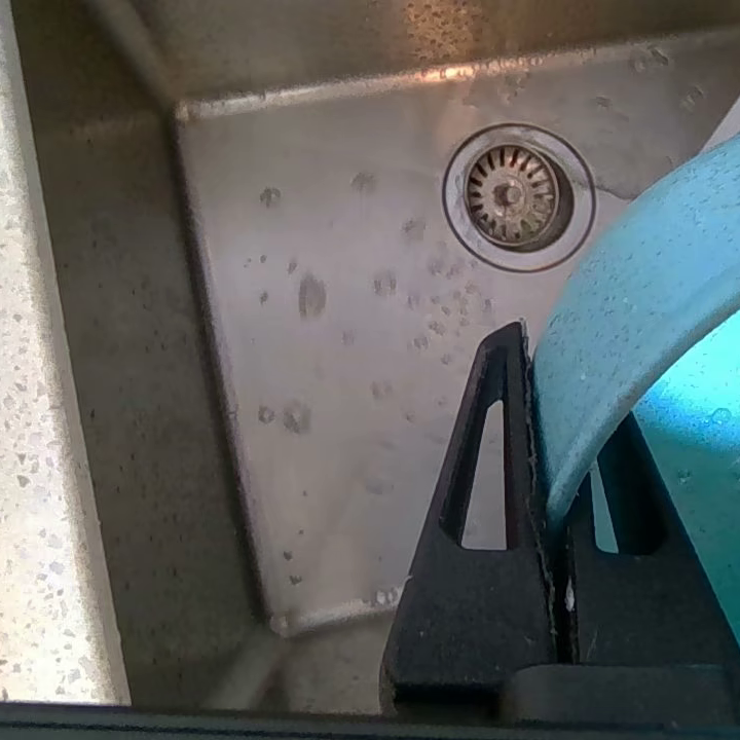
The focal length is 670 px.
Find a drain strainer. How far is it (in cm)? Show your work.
Position in the image: (517, 191)
Edge pixels: (444, 197), (592, 197)
Apparent span = 592 − 444 = 148 px
True span ≈ 11.5 cm
Depth = focal length × true span ÷ apparent span = 670 × 11.5 ÷ 148 = 52.1 cm
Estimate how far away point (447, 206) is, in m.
0.507
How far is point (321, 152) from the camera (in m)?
0.502
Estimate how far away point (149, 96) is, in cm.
45.0
